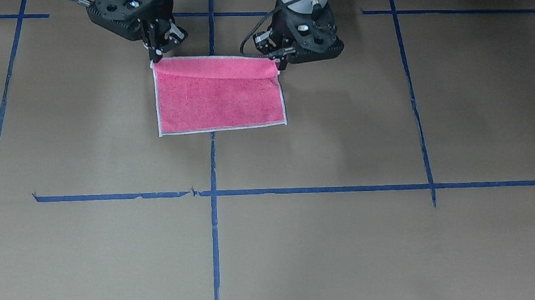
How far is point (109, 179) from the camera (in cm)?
83.5
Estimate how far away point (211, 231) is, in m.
0.806
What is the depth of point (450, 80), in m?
0.957
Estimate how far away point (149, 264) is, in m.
0.780
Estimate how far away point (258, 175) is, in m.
0.850
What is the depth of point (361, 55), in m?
0.969
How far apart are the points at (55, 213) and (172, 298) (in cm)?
25.3
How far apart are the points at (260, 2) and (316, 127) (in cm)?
31.8
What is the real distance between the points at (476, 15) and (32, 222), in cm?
99.3
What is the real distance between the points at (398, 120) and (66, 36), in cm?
69.3
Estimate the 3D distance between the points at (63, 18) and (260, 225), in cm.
59.4
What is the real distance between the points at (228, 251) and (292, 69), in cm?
38.8
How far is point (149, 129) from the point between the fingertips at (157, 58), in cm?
13.4
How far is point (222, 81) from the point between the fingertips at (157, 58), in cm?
13.8
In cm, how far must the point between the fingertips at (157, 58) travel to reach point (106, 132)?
16.9
